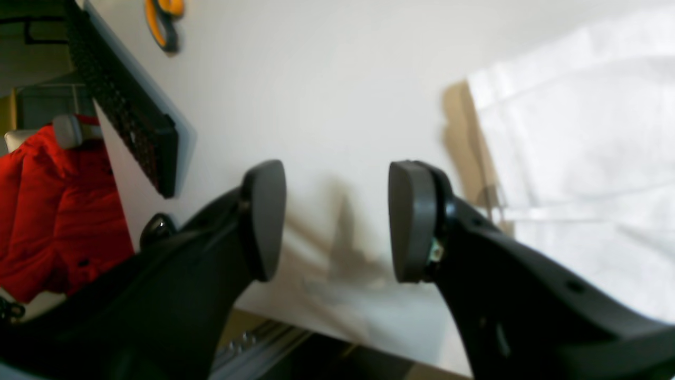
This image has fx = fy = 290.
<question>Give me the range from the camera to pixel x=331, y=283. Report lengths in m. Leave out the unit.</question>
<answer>0.268</answer>
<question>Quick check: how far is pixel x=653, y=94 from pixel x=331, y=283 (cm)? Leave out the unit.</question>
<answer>24.3</answer>
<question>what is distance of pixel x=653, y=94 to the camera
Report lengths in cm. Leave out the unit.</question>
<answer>12.1</answer>
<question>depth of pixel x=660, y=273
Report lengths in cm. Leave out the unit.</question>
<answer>13.1</answer>
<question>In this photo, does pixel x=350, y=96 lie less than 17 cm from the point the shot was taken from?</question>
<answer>no</answer>
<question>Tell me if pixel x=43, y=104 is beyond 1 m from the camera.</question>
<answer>yes</answer>
